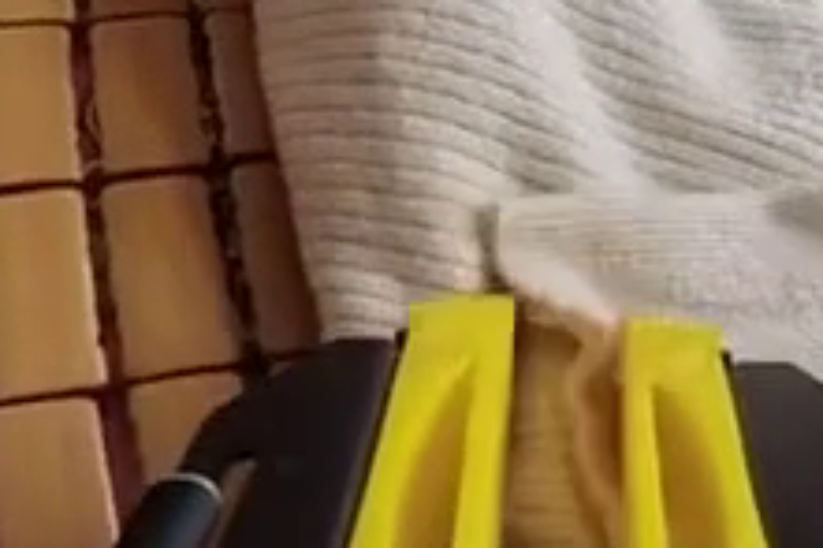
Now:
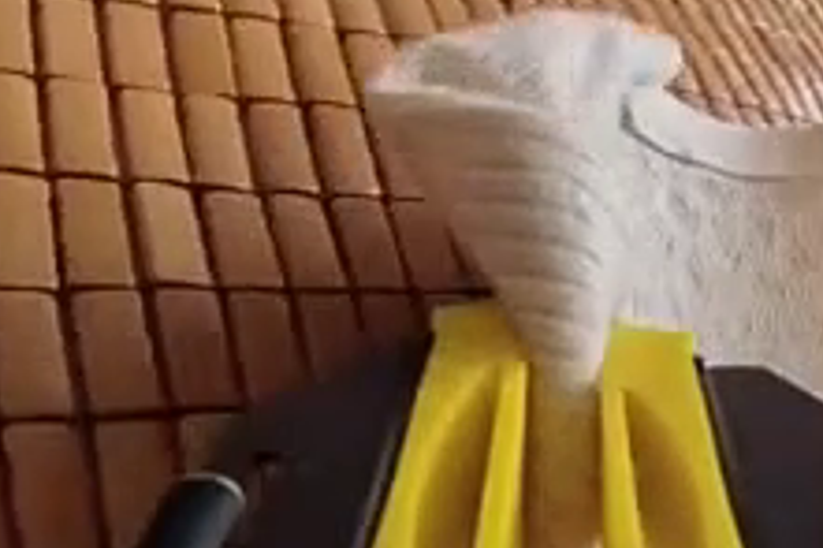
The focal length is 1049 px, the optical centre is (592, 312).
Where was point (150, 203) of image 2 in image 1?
out of view
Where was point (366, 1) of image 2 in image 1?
out of view
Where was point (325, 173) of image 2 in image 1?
out of view
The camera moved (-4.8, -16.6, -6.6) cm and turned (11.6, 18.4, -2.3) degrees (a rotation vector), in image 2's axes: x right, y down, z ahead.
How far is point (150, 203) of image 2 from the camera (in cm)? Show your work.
Same point in image 1: out of view, so can't triangulate
Depth: about 40.2 cm
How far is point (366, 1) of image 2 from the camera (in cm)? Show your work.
Same point in image 1: out of view, so can't triangulate
Depth: about 55.6 cm
